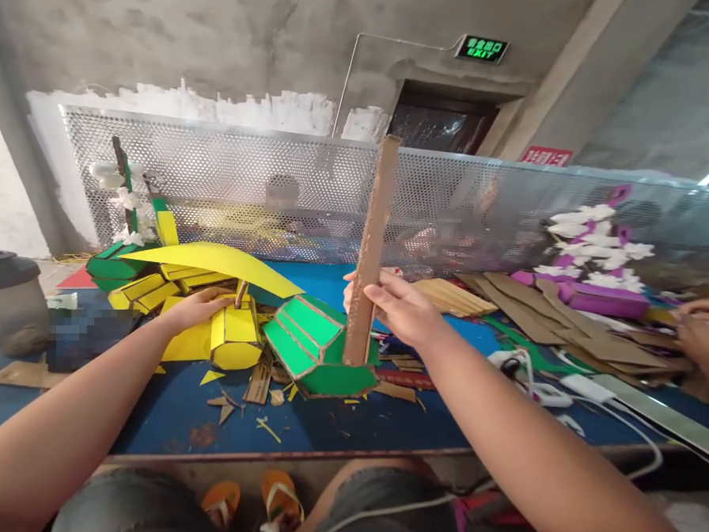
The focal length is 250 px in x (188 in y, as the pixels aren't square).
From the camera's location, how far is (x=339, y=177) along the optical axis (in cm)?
70.9

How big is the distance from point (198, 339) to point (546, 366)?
68.3 centimetres

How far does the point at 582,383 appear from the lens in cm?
57.9

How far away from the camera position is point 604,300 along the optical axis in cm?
94.6

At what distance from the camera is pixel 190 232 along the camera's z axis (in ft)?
2.032

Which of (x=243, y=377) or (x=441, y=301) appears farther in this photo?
(x=441, y=301)

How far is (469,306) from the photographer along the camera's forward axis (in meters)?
0.778

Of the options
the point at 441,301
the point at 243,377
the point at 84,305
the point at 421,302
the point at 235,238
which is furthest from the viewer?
the point at 441,301

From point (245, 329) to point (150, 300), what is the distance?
25.0 cm

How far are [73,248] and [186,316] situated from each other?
2.954 meters

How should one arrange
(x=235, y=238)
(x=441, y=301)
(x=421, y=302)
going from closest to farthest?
(x=421, y=302) → (x=235, y=238) → (x=441, y=301)

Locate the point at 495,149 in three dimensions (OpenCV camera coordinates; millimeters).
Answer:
(1086, -1265, 2486)

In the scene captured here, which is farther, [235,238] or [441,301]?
[441,301]

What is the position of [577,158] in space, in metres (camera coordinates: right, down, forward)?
(1.659, -1.119, 2.575)

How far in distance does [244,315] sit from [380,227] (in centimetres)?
28.3

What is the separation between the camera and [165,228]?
1.703 ft

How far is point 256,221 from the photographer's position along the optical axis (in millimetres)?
681

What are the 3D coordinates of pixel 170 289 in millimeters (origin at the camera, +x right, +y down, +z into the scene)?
(-412, 71, 474)

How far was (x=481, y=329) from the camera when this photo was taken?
0.704 metres

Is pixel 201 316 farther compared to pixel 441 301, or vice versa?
pixel 441 301

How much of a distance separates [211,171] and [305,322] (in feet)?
1.801

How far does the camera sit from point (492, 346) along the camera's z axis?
627 millimetres

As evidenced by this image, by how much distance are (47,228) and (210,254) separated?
2.643 meters
